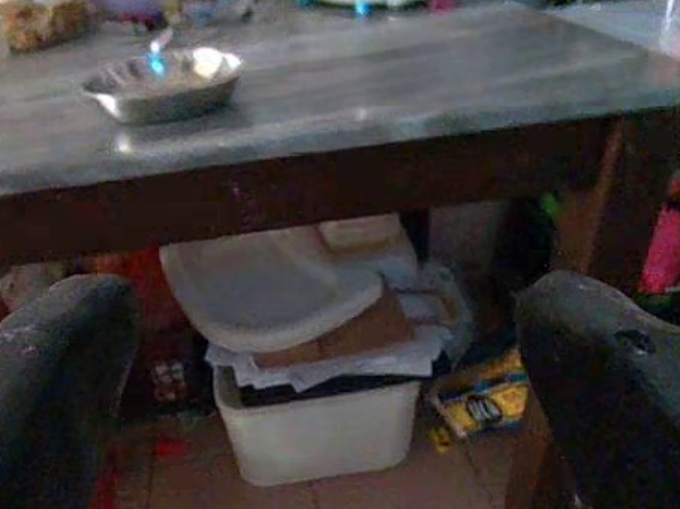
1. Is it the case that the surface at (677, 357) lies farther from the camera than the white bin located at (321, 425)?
No
